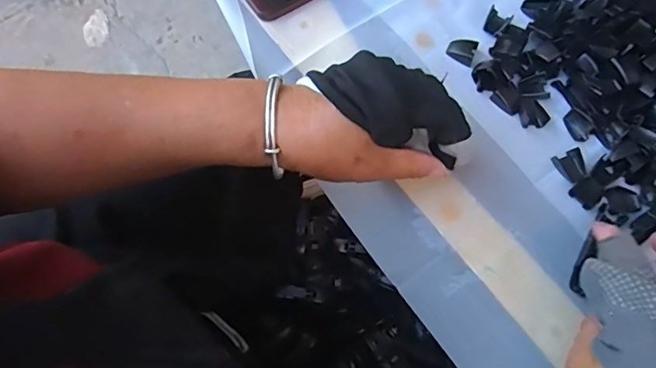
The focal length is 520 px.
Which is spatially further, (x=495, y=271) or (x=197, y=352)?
(x=495, y=271)

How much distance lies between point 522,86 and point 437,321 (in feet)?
0.616

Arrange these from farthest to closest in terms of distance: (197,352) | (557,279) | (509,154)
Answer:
(509,154), (557,279), (197,352)

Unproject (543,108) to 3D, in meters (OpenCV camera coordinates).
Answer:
(0.165, -0.058, 0.392)

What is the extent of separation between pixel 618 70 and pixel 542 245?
5.83 inches

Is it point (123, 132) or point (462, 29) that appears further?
point (462, 29)

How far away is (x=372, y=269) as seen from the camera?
0.590 m

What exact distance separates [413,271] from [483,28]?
8.00 inches

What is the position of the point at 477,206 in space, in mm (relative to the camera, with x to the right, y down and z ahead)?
(105, 15, 364)

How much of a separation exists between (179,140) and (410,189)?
0.527 feet

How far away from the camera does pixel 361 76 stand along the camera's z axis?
311mm

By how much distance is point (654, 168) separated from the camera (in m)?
0.368

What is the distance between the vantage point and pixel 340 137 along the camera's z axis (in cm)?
29.9

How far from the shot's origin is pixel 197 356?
11.03 inches

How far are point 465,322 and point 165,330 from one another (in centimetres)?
20.0

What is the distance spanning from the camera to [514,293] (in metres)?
0.352

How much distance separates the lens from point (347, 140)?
0.984 feet

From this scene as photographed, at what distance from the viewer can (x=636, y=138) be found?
1.223ft

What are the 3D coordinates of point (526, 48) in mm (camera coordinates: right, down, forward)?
(158, -108, 402)

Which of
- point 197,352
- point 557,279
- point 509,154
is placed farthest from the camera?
point 509,154

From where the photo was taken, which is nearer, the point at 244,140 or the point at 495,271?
the point at 244,140

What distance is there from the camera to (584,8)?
16.07 inches
